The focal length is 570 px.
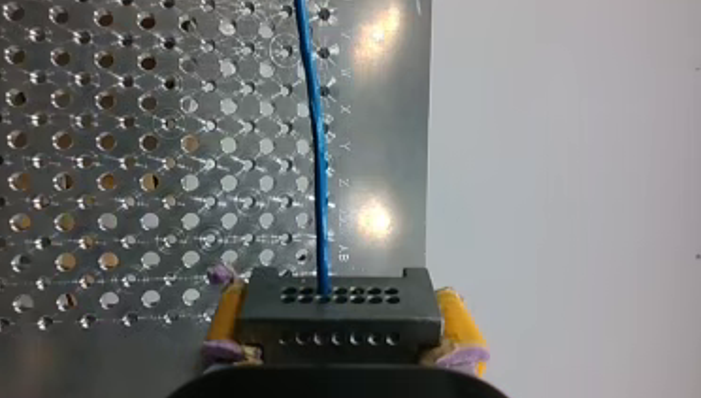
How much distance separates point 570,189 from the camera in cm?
37.4

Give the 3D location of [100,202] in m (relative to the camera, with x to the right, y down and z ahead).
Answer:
(-0.125, 0.002, 0.281)

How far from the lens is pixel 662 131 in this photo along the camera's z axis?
1.256ft

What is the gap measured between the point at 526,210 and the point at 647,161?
91 mm

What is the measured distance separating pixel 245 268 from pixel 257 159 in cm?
5.9

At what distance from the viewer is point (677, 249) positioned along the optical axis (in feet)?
1.297

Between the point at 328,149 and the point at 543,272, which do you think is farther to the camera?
the point at 543,272

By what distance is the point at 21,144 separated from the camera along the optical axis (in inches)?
10.67

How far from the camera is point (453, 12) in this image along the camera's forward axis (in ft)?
1.125

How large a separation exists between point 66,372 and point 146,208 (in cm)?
9.1

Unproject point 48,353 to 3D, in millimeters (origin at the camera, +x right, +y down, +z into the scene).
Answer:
(-150, 77, 277)

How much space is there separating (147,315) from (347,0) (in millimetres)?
197

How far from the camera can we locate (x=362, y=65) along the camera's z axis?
1.029 feet

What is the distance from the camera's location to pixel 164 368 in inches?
11.48

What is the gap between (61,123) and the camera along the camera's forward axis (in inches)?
10.85

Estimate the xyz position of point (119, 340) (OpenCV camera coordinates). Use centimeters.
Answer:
(-11.8, 7.2, 28.5)

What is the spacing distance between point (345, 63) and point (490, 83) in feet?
0.322

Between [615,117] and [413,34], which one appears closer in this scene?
[413,34]

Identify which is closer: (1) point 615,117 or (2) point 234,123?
(2) point 234,123

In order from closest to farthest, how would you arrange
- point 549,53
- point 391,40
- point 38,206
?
point 38,206, point 391,40, point 549,53

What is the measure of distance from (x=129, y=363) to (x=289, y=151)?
0.137 meters

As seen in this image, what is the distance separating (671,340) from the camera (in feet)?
1.321

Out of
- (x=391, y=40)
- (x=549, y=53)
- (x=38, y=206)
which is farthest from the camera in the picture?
(x=549, y=53)
